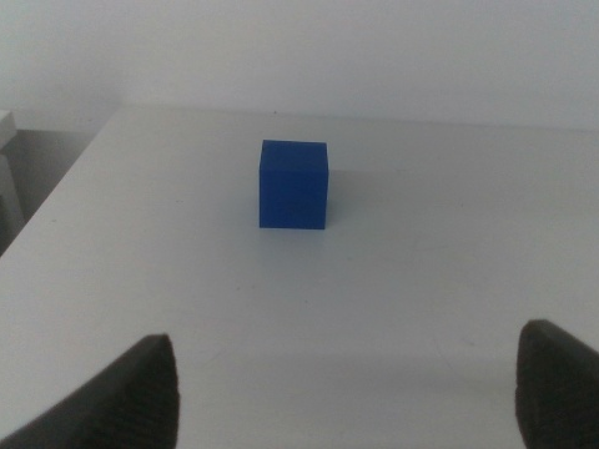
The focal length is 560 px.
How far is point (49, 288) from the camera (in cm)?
36.3
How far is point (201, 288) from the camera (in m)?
0.372
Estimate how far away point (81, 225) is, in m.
0.425
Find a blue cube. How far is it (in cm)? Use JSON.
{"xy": [295, 185], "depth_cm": 41.4}
